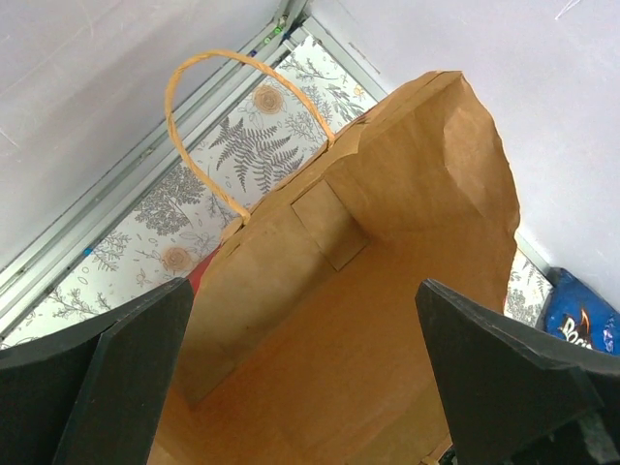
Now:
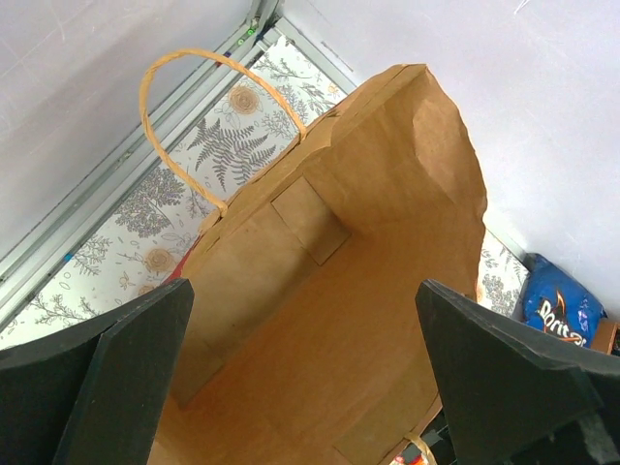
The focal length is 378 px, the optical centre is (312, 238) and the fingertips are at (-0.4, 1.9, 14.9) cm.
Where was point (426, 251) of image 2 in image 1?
[450, 264]
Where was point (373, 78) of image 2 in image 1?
[405, 85]
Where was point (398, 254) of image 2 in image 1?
[420, 265]
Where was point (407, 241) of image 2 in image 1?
[430, 252]
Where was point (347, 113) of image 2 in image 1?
[376, 120]
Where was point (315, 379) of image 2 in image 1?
[329, 389]
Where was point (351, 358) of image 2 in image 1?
[367, 371]
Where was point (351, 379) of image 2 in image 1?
[366, 392]
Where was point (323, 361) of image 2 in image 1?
[337, 372]
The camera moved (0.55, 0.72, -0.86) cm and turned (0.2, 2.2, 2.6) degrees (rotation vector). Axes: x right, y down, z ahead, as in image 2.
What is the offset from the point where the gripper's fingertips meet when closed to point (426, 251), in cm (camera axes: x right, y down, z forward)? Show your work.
In image 1: (450, 264)
Lens distortion: small
Without the rotation = (450, 264) rotated by (-0.2, -2.2, -2.6) degrees = (435, 259)
Shift in x = 435 - 426 = 9 px, too small to triangulate
Estimated depth: about 34.9 cm
Right of the camera = (x - centre x) * depth / focal length = (426 - 312) * 34.9 / 378 = 10.5 cm
Down from the camera = (y - centre y) * depth / focal length = (251 - 238) * 34.9 / 378 = 1.2 cm
Offset = (right, down, depth) - fingertips = (10.5, 1.2, 34.9) - (-0.4, 1.9, 14.9) = (10.9, -0.7, 20.0) cm
Between the fingers? no
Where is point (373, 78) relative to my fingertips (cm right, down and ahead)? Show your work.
In image 1: (405, 85)
Lens distortion: small
Without the rotation = (405, 85) rotated by (-0.2, -2.2, -2.6) degrees = (383, 84)
Shift in x = 383 - 373 = 10 px
Pixels from centre = 383 - 312 = 71 px
Depth = (focal length * move right - pixels from centre * move ahead) / shift = (378 * 0.55 - 71 * (-0.86)) / 10 = (207.9 - (-61.06)) / 10 = 268.96 / 10 = 26.9 cm
Right of the camera = (x - centre x) * depth / focal length = (373 - 312) * 26.9 / 378 = 4.3 cm
Down from the camera = (y - centre y) * depth / focal length = (78 - 238) * 26.9 / 378 = -11.4 cm
Offset = (right, down, depth) - fingertips = (4.3, -11.4, 26.9) - (-0.4, 1.9, 14.9) = (4.7, -13.3, 12.0) cm
Between the fingers? no
